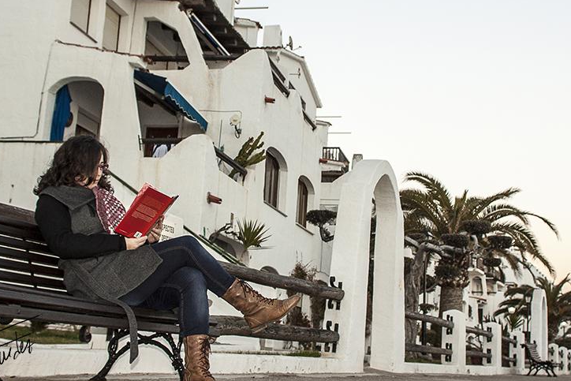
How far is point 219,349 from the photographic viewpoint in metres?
9.86

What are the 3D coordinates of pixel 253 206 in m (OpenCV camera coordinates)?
(-0.83, 0.41, 21.04)

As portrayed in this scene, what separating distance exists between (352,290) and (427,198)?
580 inches

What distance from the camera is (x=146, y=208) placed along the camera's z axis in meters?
4.51

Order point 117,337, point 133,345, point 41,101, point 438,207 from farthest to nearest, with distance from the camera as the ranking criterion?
point 438,207 → point 41,101 → point 117,337 → point 133,345

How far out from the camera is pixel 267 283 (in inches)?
303

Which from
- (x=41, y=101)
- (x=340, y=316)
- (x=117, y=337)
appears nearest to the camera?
(x=117, y=337)

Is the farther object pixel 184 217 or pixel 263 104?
pixel 263 104

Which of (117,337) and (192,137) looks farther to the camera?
(192,137)

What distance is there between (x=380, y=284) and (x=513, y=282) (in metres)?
35.3

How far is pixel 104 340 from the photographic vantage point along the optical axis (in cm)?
657

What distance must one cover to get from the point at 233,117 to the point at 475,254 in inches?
289

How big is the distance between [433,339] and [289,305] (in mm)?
26313

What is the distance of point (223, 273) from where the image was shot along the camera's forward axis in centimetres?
489

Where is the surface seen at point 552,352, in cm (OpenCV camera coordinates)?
(899, 544, 2773)

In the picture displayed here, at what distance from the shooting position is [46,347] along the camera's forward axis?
218 inches

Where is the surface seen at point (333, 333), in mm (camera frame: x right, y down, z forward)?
(540, 1621, 9253)

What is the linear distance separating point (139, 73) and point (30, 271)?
40.4 feet

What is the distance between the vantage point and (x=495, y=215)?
76.9 feet

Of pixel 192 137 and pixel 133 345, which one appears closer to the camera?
pixel 133 345

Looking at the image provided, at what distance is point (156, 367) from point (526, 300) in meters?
30.0

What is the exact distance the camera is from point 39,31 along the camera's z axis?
53.0 feet

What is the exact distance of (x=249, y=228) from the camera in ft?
62.2
